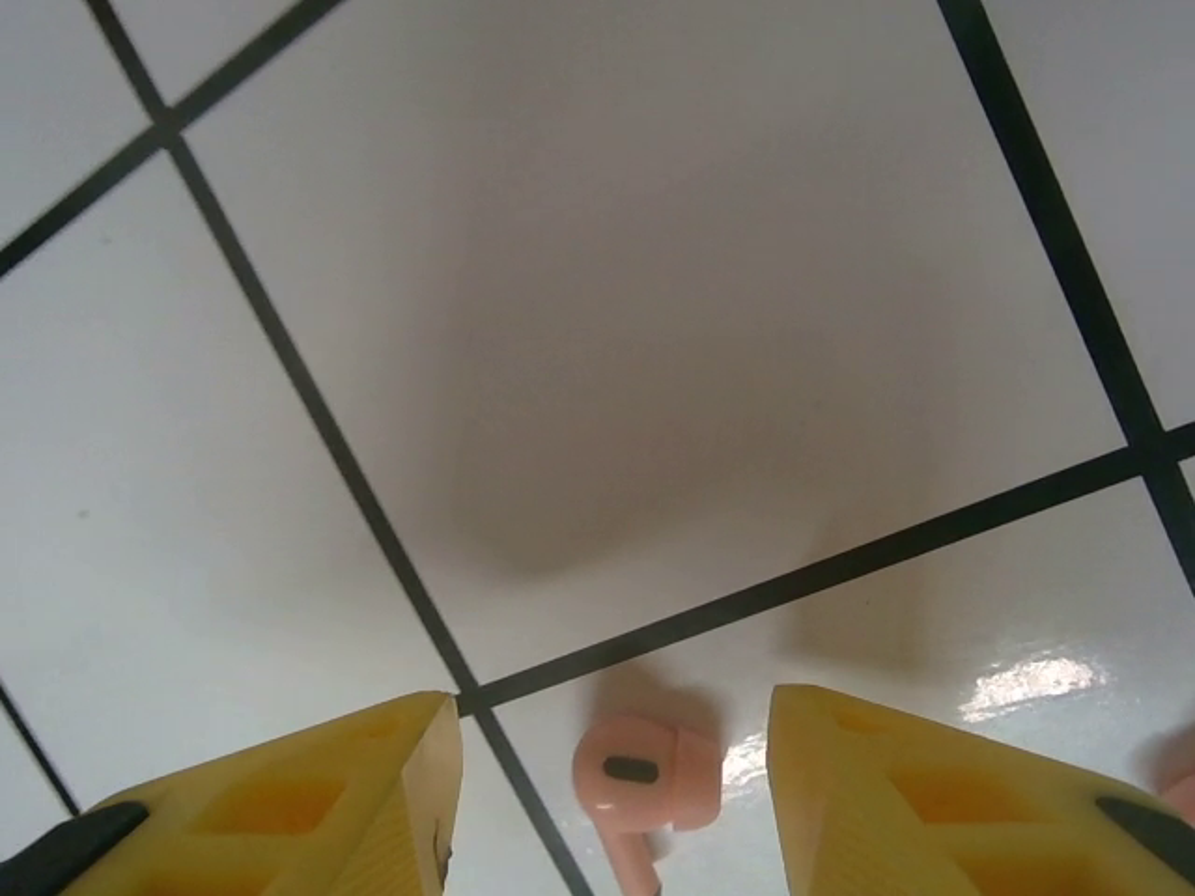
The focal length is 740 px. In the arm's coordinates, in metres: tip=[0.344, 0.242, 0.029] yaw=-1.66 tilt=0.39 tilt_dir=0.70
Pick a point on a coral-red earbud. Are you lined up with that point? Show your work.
Coral-red earbud: pixel (645, 770)
Where the gripper would land: (644, 664)
Error right in the image ≈ 0.001 m
Error up in the image ≈ -0.014 m
Image right, in the arm's axes = (cos(yaw), sin(yaw)) = (cos(-1.66), sin(-1.66)) = (-0.089, -0.996)
Image up, in the arm's axes = (-sin(yaw), cos(yaw)) = (0.996, -0.089)
Move = error right · image right + error up · image up = 0.001 · (-0.089, -0.996) + (-0.014) · (0.996, -0.089) = (-0.014, 0.000) m
Target = tip + move = (0.344, 0.242) + (-0.014, 0.000) = (0.330, 0.242) m
Distance to move = √((-0.014)² + 0.000²) = 0.014 m
Lined up (within 0.02 m)? 0.014 < 0.02, so yes
